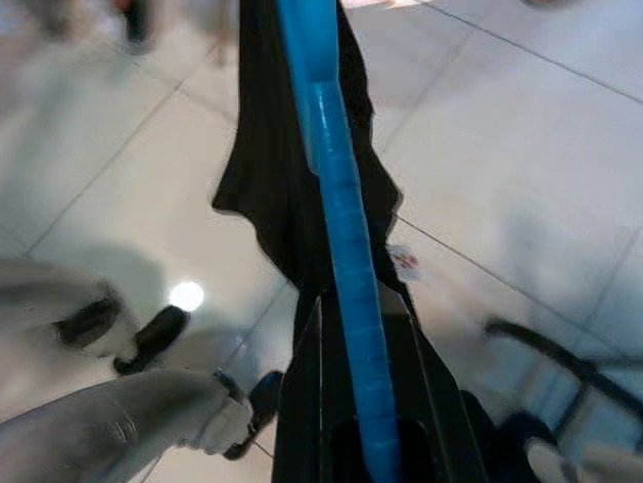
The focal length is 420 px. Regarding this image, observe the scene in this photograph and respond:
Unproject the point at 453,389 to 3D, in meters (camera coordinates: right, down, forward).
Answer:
(0.022, 0.025, 0.069)

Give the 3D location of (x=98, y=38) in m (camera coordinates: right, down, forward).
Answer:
(-0.571, -0.520, 1.038)

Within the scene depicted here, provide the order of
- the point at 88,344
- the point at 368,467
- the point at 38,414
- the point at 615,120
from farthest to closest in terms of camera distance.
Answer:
the point at 615,120 → the point at 88,344 → the point at 38,414 → the point at 368,467

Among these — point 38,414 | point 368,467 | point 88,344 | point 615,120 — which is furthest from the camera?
point 615,120

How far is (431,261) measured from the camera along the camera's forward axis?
0.794 meters

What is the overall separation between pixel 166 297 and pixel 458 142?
0.669 metres

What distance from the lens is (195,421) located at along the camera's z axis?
41.6 cm

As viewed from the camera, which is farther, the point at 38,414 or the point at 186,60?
the point at 186,60

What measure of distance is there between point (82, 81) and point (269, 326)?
2.527 ft

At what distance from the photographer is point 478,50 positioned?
906 mm

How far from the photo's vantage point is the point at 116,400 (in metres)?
0.336

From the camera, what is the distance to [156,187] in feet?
2.867

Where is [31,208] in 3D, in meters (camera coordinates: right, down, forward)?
(-0.639, -0.073, 0.895)

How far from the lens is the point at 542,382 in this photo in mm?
704

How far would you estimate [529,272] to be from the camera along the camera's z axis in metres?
0.761

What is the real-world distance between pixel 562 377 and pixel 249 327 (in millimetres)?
553

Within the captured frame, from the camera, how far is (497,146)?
0.848 metres

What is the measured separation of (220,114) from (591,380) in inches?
35.30

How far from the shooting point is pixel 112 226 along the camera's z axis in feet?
2.825

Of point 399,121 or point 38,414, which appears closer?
point 38,414

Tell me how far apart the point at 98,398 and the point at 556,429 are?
2.228ft

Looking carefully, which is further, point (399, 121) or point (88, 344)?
point (399, 121)

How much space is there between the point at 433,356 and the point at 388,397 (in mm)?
17
